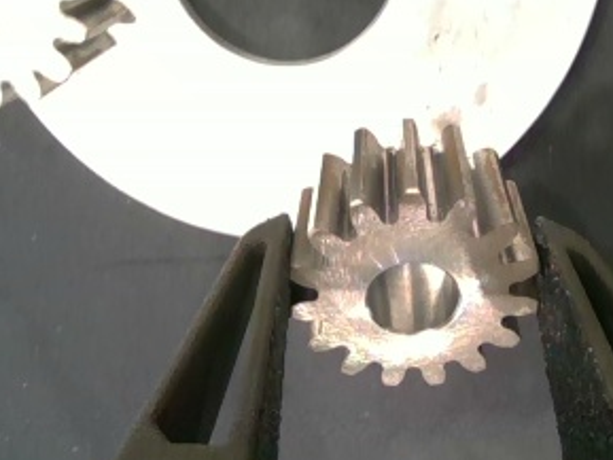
Q1. Can you measure pixel (611, 444) to pixel (397, 253) (centimeters)?
A1. 4 centimetres

Q2. Measure the straight-line distance from pixel (516, 107) to pixel (353, 9). I need it in centimeters.
A2. 4 centimetres

Q3. How far does the white round plate @ (524, 9) lie from the point of view of this shot (centimeters)?
A3. 15 centimetres

Q4. What's the depth to pixel (353, 9) (centimeters)?
A4. 16 centimetres

Q5. what is distance of the smaller gear @ (412, 285) to the camera
I need it in centimeters.
A5. 12 centimetres

